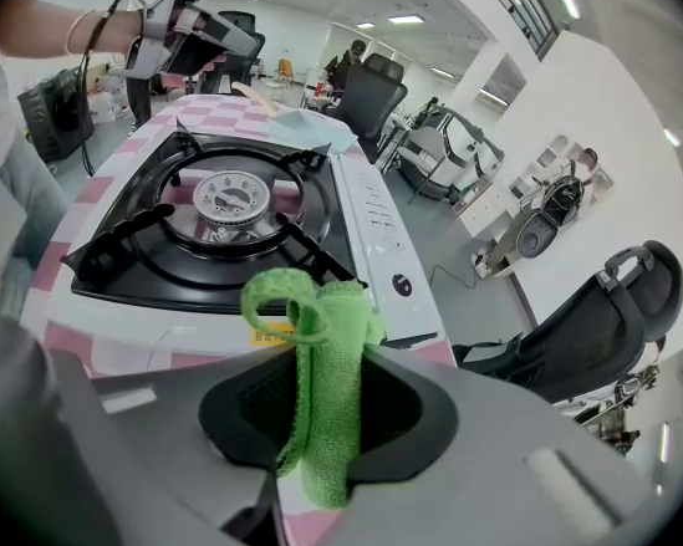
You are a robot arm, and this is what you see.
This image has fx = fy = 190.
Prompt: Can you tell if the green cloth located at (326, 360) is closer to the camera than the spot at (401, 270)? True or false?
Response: true

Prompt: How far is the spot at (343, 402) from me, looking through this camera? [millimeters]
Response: about 78 millimeters

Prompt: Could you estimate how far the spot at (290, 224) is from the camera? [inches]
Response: about 5.0 inches

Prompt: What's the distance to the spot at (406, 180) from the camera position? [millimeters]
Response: about 2279 millimeters

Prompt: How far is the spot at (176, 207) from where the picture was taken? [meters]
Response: about 0.116 meters

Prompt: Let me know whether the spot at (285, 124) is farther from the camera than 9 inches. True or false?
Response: true

